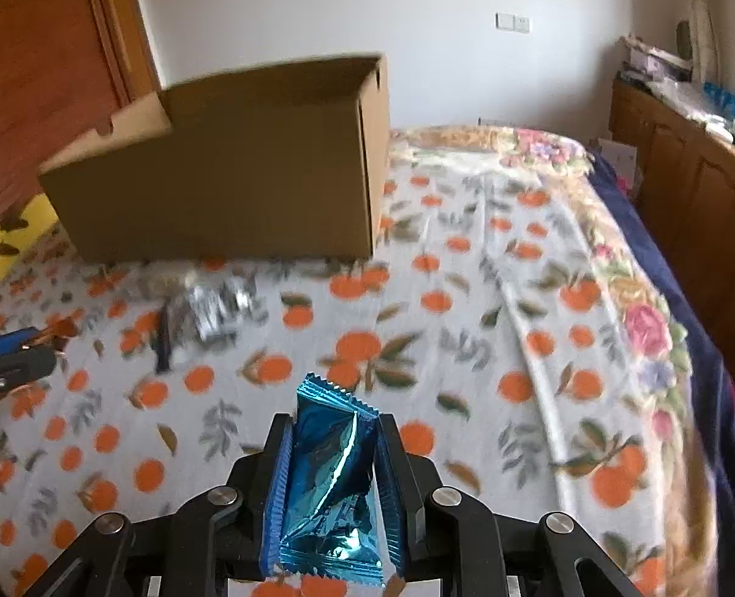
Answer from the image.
What's the z-distance of the blue foil snack packet seen at <332, 485> from the camera? Approx. 0.097 m.
Which is nearer to us in this shot, the silver foil packet seen at <213, 308> or the spot at <354, 459>? The spot at <354, 459>.
What depth does the camera see the spot at <652, 313> at? Approx. 0.557 m.
